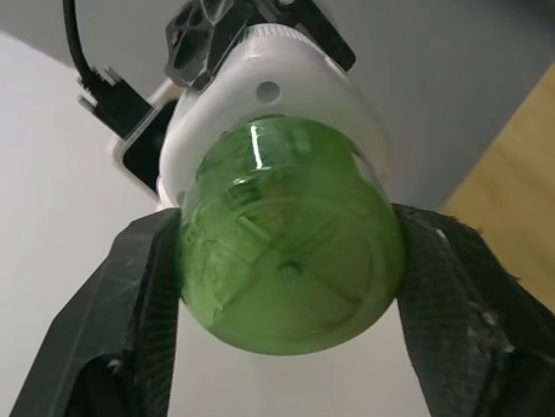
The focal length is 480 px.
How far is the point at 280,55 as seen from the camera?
112 mm

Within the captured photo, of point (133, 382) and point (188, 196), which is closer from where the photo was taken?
point (133, 382)

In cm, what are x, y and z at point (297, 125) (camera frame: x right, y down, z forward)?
(0.4, -1.7, 9.8)

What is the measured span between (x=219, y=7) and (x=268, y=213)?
0.087 meters

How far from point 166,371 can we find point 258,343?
0.058ft

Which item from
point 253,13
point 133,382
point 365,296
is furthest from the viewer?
point 253,13

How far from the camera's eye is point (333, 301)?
0.086m

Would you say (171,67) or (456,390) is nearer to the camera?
(456,390)

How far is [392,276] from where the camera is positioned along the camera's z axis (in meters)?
0.087

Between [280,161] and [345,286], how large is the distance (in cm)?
2.5

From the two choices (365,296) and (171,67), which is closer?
(365,296)

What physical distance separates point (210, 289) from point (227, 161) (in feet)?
0.080

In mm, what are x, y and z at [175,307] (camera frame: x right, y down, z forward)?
(-19, 18, 89)

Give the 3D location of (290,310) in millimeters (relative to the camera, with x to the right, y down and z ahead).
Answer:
(2, 18, 86)

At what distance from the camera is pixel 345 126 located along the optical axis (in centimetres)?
11.7

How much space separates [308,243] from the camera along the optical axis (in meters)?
0.081

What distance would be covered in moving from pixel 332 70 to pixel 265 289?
0.193 ft

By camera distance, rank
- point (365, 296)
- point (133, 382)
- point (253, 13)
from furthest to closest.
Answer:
1. point (253, 13)
2. point (365, 296)
3. point (133, 382)

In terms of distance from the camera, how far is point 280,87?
0.112 m

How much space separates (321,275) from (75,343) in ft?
0.133

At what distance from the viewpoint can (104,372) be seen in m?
0.061

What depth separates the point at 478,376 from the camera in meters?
0.067

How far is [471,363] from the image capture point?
68mm
